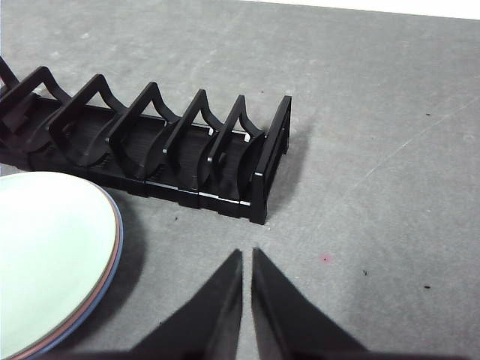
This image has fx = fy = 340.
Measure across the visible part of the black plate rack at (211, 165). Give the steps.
True size ≈ 12.0 cm
Edge pixels: (132, 193), (146, 86)
Apparent size = sqrt((146 - 132)^2 + (193 - 86)^2) = 108 px
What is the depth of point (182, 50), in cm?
58.3
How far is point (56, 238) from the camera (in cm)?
32.7
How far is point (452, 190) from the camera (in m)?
0.37
